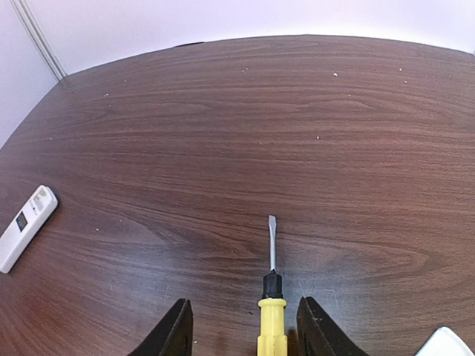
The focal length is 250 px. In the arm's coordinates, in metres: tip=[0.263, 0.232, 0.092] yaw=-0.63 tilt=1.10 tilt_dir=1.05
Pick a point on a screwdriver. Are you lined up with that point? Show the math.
Screwdriver: at (272, 339)
Going straight down, the gripper lands at: (259, 319)
Gap right in the picture ≈ 0.007 m
Gap up in the picture ≈ -0.011 m
Picture right, in the arm's axes = (cos(yaw), sin(yaw)) = (cos(-0.63), sin(-0.63)) = (0.808, -0.589)
Picture up, in the arm's axes = (-sin(yaw), cos(yaw)) = (0.589, 0.808)
Move = gap right * picture right + gap up * picture up = 0.007 * (0.808, -0.589) + (-0.011) * (0.589, 0.808) = (-0.001, -0.013) m
Goal = tip + move = (0.263, 0.232) + (-0.001, -0.013) = (0.262, 0.219) m
Length of the move = sqrt((-0.001)^2 + (-0.013)^2) = 0.013 m
Lined up (within 0.02 m)? 0.013 < 0.02, so yes
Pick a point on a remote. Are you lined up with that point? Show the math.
Remote: at (41, 204)
Going straight down, the gripper lands at: (259, 319)
Gap right in the picture ≈ -0.277 m
Gap up in the picture ≈ 0.119 m
Picture right, in the arm's axes = (cos(yaw), sin(yaw)) = (cos(-0.63), sin(-0.63)) = (0.808, -0.589)
Picture up, in the arm's axes = (-sin(yaw), cos(yaw)) = (0.589, 0.808)
Move = gap right * picture right + gap up * picture up = -0.277 * (0.808, -0.589) + 0.119 * (0.589, 0.808) = (-0.154, 0.259) m
Goal = tip + move = (0.263, 0.232) + (-0.154, 0.259) = (0.109, 0.491) m
Length of the move = sqrt((-0.154)^2 + 0.259^2) = 0.301 m
Lined up (within 0.02 m)? 0.301 >= 0.02, so no
